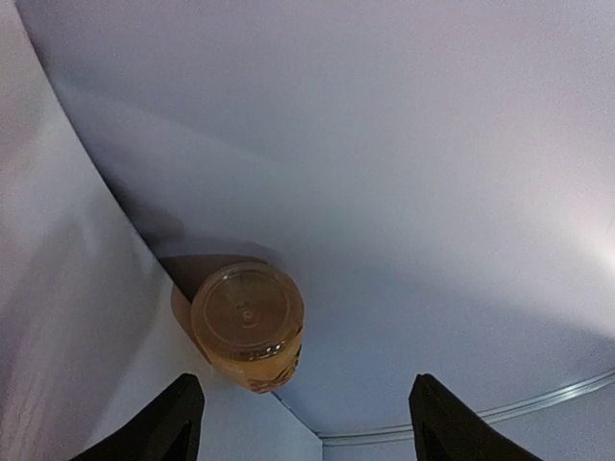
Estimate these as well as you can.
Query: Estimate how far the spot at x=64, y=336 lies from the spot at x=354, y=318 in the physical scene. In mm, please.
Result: My estimate is 188 mm.
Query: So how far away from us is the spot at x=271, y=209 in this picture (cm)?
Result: It's about 16 cm away.
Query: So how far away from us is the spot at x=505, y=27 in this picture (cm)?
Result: 9 cm.
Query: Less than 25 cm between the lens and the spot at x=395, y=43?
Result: yes
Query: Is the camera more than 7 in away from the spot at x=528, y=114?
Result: no
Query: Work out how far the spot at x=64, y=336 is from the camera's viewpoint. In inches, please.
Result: I'd say 4 in.
